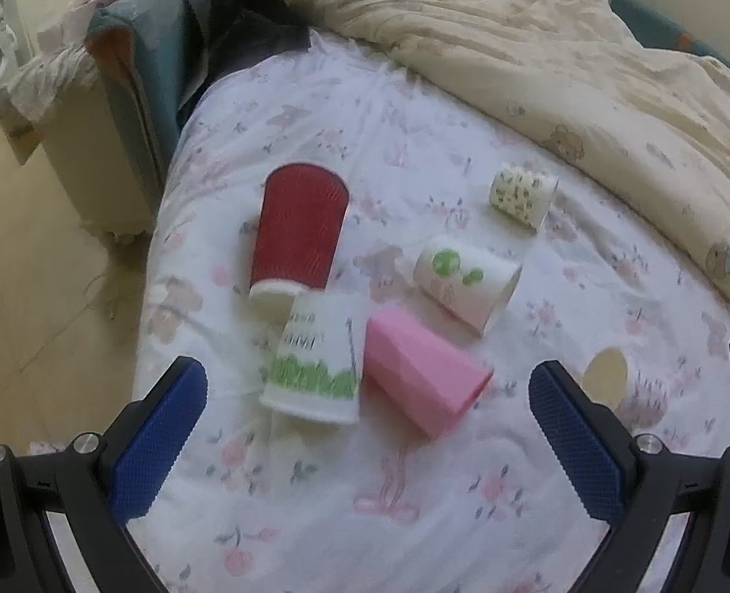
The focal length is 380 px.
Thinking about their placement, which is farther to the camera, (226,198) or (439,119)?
(439,119)

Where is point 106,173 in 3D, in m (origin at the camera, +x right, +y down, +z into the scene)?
(-0.560, -0.248, 0.654)

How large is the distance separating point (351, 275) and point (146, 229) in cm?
73.8

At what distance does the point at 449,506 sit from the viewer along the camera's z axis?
9.87 inches

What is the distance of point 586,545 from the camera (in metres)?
0.224

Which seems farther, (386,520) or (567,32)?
(567,32)

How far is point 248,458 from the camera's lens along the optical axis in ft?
0.832

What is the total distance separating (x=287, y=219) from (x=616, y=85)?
2.363 ft

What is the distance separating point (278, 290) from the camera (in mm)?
282

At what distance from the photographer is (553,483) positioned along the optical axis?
0.853 feet

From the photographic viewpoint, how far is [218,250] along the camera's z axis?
1.123 feet

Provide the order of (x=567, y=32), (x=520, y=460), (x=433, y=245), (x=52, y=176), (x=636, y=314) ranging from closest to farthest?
(x=520, y=460)
(x=433, y=245)
(x=636, y=314)
(x=567, y=32)
(x=52, y=176)

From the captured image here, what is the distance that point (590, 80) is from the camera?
1.840ft

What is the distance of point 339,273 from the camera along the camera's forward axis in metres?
0.359

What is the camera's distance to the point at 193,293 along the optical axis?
31.2cm

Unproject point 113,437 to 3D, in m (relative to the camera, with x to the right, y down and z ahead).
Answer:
(-0.058, 0.035, 0.070)

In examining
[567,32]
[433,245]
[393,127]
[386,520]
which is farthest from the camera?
[567,32]

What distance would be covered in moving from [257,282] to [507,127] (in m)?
0.461

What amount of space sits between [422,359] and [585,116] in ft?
1.458

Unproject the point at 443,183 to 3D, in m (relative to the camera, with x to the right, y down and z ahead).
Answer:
(0.097, -0.138, 0.448)

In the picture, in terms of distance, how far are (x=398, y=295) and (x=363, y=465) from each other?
158 mm

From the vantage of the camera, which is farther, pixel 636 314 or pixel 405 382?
pixel 636 314

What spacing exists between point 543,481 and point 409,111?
51.1 cm
